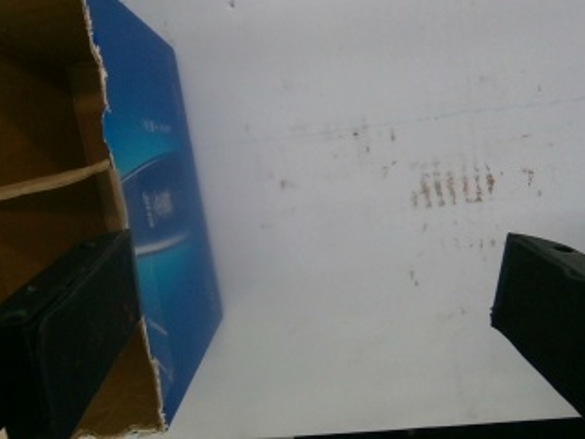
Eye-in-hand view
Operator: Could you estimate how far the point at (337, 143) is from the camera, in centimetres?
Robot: 34.7 cm.
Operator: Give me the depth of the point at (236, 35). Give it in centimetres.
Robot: 33.1 cm.
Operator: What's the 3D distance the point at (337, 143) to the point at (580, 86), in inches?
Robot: 8.0 in.
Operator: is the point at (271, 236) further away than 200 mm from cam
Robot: Yes.
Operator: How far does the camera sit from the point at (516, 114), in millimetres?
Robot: 341 mm.
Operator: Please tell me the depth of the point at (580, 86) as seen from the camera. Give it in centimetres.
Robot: 33.6 cm.
